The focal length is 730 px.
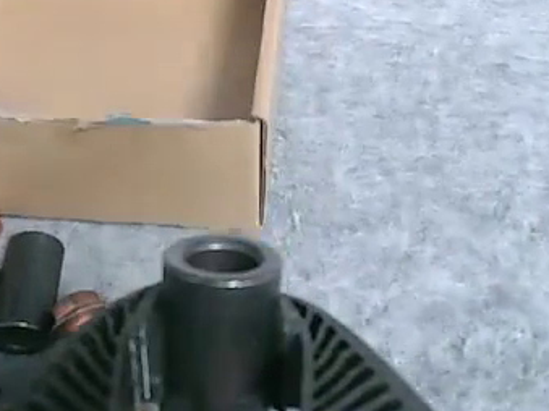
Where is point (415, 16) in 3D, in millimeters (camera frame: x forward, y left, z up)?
(330, -64, 86)

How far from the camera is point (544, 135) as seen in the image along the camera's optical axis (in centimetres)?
27.9

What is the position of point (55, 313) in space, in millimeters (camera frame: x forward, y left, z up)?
(213, 64, -31)

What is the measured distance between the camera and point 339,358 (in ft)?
0.359

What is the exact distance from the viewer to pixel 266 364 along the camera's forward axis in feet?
0.397

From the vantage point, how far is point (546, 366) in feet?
0.704

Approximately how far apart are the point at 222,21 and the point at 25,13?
90 millimetres

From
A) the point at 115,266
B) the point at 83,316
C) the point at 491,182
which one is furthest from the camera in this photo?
the point at 491,182

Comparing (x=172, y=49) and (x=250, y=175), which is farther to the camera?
(x=172, y=49)

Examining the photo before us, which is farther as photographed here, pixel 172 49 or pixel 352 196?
pixel 172 49

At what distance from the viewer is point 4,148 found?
0.218 meters

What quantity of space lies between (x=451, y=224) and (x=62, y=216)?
0.131m

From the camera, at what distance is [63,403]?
0.096 meters

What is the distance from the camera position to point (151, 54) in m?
0.308

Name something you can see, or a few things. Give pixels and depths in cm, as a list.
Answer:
- sleeve (221,366): 11.7 cm

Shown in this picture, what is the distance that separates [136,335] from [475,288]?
14.5 cm

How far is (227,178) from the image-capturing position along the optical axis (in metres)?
0.223

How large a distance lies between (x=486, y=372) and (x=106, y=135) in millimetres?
129
